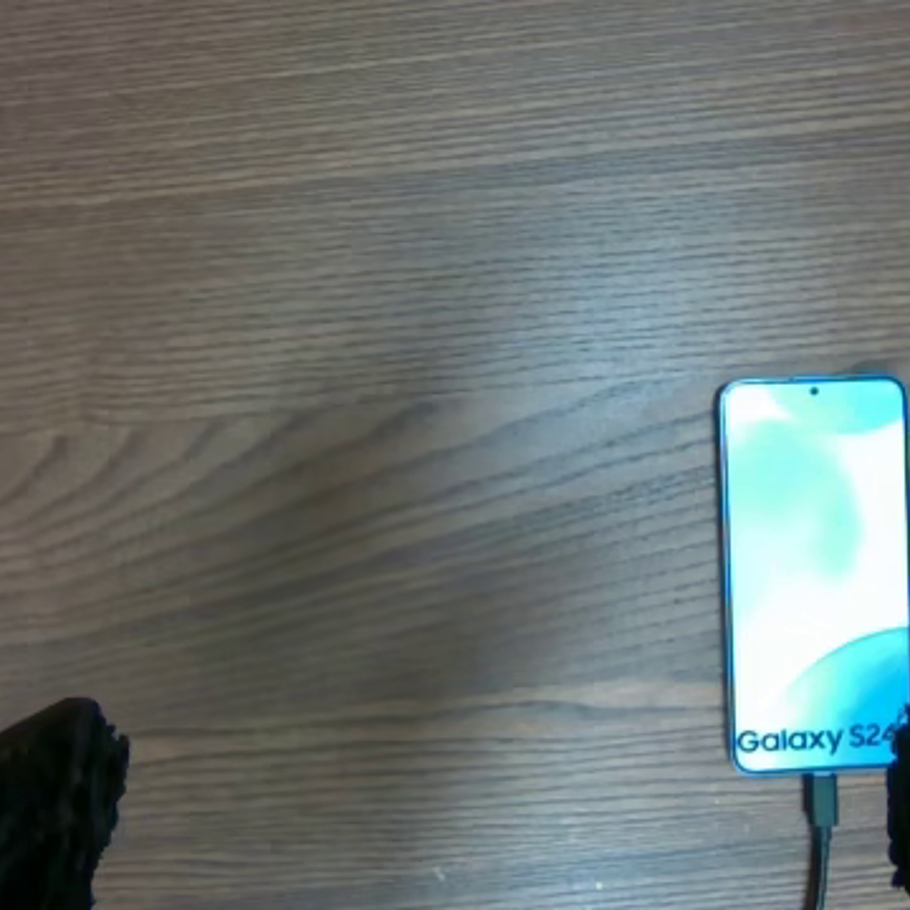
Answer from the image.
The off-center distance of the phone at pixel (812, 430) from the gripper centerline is 118 mm right.
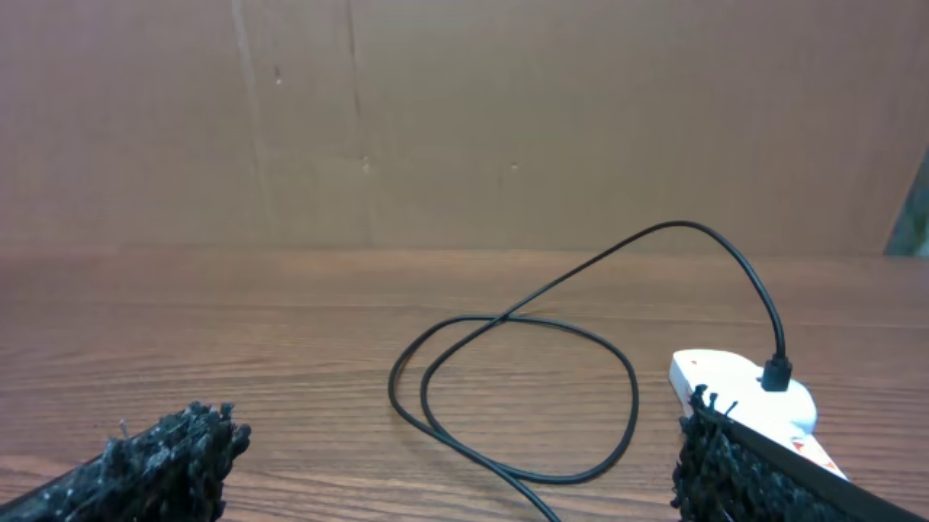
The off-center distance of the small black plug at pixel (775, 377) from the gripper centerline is 193 mm right.
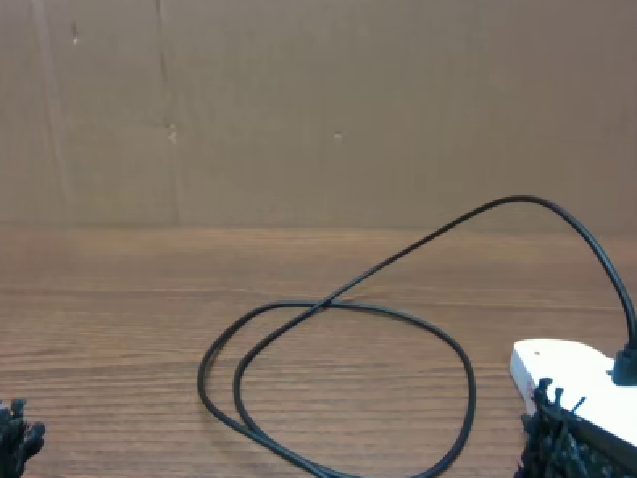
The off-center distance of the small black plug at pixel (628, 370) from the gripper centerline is 193 mm right.
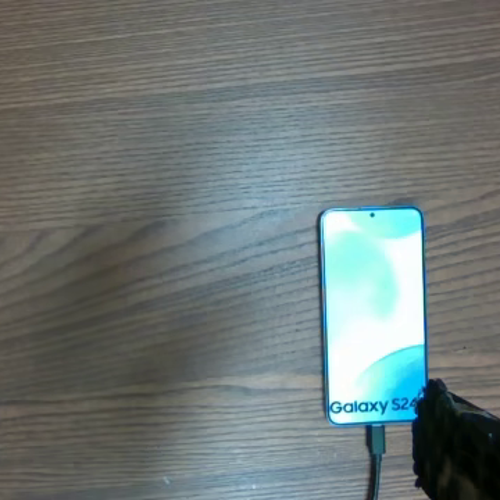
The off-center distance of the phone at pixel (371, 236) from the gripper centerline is 118 mm right.
